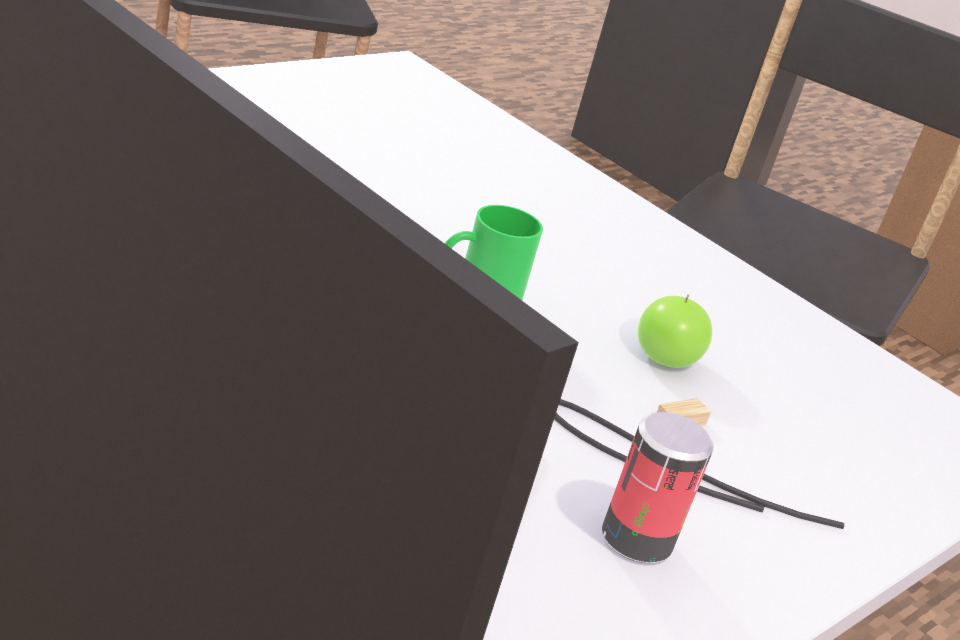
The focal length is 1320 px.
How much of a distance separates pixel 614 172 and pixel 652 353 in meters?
2.261

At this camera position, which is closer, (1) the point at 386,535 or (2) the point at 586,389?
(1) the point at 386,535

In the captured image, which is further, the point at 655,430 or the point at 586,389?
the point at 586,389

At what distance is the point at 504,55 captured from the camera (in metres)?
4.254

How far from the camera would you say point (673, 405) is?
1.355m

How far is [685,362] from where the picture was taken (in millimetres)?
1428

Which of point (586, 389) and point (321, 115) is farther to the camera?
point (321, 115)

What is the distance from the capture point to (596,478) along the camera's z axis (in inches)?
49.09

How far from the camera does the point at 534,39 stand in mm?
4464

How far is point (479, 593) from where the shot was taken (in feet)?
2.085

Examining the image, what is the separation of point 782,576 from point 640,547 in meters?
0.144

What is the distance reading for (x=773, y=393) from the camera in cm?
146.1

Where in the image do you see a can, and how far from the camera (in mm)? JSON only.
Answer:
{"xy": [657, 487], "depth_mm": 1110}

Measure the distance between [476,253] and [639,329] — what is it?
198mm

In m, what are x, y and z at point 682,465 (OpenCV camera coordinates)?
(0.168, 0.121, 1.096)

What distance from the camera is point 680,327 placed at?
1409 millimetres

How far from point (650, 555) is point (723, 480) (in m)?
0.179

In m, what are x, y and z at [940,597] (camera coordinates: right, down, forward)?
(0.815, 0.491, 2.337)
